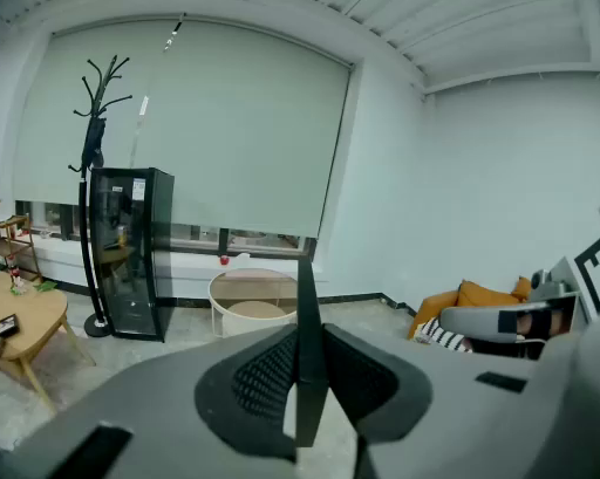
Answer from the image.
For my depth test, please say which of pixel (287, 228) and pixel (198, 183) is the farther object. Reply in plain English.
Pixel (287, 228), I'd say.
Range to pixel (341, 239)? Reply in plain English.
It's about 1.60 metres away.
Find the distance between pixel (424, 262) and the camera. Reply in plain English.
I'd say 1.66 metres.
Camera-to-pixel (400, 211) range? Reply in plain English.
1.77 metres from the camera.
